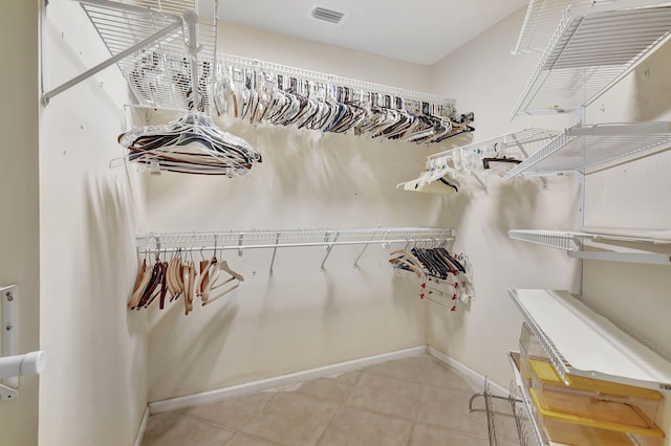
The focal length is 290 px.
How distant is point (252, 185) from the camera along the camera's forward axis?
2.17 m

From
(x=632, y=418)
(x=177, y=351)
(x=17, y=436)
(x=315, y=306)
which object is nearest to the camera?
(x=17, y=436)

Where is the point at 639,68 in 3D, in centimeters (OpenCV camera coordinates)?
(130, -66, 122)

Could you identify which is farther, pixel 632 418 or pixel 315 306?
pixel 315 306

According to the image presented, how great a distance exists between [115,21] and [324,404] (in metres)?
2.35

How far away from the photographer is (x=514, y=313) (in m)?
2.03

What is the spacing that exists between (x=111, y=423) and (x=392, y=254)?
2042mm

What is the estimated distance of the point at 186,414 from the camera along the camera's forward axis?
194 cm

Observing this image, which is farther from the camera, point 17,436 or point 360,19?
point 360,19

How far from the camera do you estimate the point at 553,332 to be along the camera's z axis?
1065 mm

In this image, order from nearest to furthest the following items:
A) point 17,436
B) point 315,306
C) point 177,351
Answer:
point 17,436 → point 177,351 → point 315,306

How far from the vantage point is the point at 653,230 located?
109cm

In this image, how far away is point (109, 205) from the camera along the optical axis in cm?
120

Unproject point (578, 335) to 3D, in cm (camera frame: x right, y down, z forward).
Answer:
(90, 42, 106)

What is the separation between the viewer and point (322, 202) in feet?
7.86

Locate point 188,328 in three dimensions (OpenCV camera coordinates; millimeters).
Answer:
(-1046, 748, 2035)

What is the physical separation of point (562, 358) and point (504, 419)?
56.1 inches

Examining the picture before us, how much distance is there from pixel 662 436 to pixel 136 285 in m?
2.25

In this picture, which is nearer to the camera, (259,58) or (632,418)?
(632,418)

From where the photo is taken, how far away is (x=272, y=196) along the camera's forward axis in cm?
224

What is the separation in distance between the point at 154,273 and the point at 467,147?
2.21 metres

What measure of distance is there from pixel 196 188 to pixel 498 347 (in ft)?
8.14

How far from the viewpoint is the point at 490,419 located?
189cm
